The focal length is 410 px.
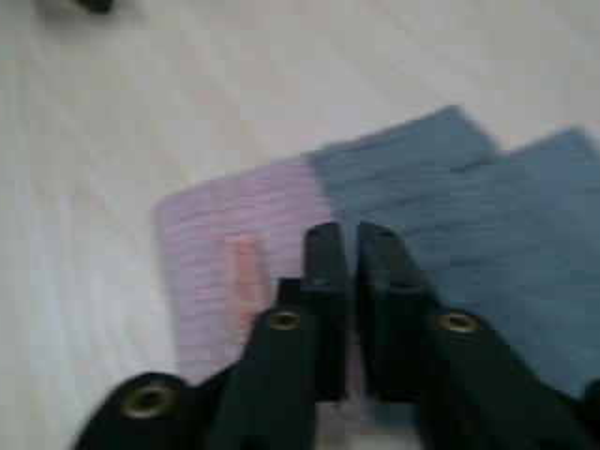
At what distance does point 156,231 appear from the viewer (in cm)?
14.3

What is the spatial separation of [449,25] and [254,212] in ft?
0.41

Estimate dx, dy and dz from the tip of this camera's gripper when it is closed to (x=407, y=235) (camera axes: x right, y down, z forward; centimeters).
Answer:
(2.2, -0.3, 1.2)

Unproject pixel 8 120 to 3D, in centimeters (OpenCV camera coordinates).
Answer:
(-12.2, -4.4, 17.1)

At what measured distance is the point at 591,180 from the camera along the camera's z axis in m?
0.13

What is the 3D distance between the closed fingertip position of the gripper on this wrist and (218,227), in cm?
4.3

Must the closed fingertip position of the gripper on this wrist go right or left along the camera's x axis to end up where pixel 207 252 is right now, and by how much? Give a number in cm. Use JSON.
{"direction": "left", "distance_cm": 3.9}

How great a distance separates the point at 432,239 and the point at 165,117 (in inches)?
4.48

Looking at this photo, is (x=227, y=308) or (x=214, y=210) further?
(x=214, y=210)

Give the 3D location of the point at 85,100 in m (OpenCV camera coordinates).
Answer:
(-0.091, -0.053, 0.173)

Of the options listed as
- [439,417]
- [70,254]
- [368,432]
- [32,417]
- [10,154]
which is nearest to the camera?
[439,417]

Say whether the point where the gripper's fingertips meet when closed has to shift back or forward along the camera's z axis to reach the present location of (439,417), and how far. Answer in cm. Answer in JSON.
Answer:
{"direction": "back", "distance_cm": 5.2}

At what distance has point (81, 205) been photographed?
150 millimetres

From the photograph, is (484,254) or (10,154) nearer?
(484,254)

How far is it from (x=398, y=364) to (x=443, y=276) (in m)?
0.05

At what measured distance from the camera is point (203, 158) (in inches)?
6.11

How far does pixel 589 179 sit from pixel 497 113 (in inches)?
1.60

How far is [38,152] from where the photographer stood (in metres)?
0.16

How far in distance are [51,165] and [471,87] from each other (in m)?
0.17

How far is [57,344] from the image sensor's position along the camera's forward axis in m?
0.13

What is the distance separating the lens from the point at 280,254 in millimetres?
114

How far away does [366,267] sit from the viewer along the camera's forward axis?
8.3 centimetres

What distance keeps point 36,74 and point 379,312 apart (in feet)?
0.62

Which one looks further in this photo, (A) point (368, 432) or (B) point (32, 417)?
(B) point (32, 417)

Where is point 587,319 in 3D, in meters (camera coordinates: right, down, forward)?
(0.082, 0.027, 0.114)

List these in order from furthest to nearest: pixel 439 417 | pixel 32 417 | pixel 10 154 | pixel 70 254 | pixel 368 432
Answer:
pixel 10 154 → pixel 70 254 → pixel 32 417 → pixel 368 432 → pixel 439 417

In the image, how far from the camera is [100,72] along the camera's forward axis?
0.590ft
